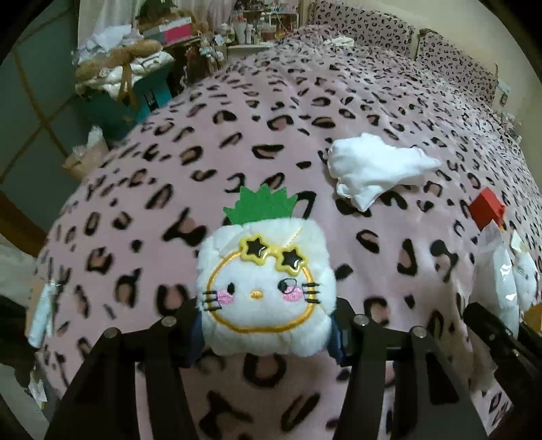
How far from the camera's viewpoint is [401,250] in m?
0.164

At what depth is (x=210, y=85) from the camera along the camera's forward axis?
0.365 metres

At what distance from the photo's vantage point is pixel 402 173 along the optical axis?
0.167 meters

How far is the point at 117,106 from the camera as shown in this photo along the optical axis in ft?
1.868

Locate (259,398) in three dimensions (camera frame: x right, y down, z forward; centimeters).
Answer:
(-0.4, 13.1, 11.8)

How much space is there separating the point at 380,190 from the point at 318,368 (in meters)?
0.164

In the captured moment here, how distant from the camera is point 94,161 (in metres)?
0.620

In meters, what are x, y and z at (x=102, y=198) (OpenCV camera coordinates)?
(-0.219, -0.037, 0.216)

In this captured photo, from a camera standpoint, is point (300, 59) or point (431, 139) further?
point (300, 59)

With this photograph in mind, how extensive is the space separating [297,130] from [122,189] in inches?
9.37

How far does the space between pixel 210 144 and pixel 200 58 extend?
1.140 meters

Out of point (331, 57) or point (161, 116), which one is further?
point (331, 57)

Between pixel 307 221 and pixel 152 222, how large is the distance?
0.166 metres

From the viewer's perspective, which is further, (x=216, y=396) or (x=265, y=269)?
(x=216, y=396)

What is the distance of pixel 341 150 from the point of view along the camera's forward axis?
0.187 meters

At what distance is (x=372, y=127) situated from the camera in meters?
0.255

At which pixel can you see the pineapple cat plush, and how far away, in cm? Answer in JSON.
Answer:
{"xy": [264, 283], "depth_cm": 8.0}

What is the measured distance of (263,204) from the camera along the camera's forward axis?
0.352 ft
